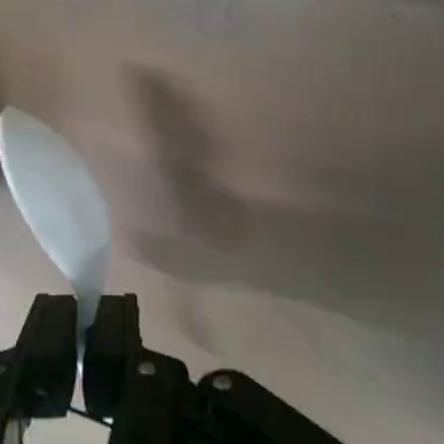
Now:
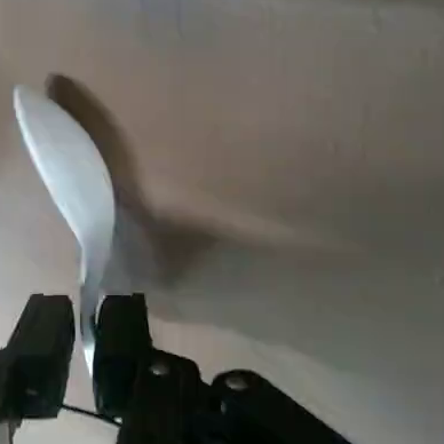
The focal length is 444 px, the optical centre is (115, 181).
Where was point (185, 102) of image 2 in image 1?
[230, 84]
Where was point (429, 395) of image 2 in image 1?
[431, 339]
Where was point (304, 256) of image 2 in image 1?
[326, 218]
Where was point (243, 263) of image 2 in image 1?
[271, 227]
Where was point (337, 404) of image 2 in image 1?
[350, 356]
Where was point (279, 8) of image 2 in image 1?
[314, 6]
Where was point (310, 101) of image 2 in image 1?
[337, 81]
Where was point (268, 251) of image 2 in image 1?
[294, 214]
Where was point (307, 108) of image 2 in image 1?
[334, 87]
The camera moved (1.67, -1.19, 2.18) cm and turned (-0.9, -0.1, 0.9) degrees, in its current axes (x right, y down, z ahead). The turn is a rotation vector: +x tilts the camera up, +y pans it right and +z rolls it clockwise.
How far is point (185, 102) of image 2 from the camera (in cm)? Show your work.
In image 1: (230, 84)
Lens distortion: small
Corrected for the turn = (230, 84) rotated by (0.9, 0.1, -0.9) degrees = (230, 75)
Disparity in x = 230 - 185 = 45 px
Pixels from centre = 230 - 115 = 115 px
Depth = (focal length × move right - pixels from centre × move ahead) / disparity = (444 × 1.67 - 115 × 2.18) / 45 = (741.48 - 250.7) / 45 = 490.78 / 45 = 10.9 cm
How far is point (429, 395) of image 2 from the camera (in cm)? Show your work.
In image 1: (431, 339)
Lens distortion: small
Corrected for the turn = (431, 339) rotated by (0.9, 0.1, -0.9) degrees = (433, 326)
Disparity in y = 326 - 395 = -69 px
Pixels from centre = 326 - 181 = 145 px
Depth = (focal length × move down - pixels from centre × move ahead) / disparity = (444 × (-1.19) - 145 × 2.18) / (-69) = (-528.36 - 316.1) / (-69) = -844.46 / (-69) = 12.2 cm
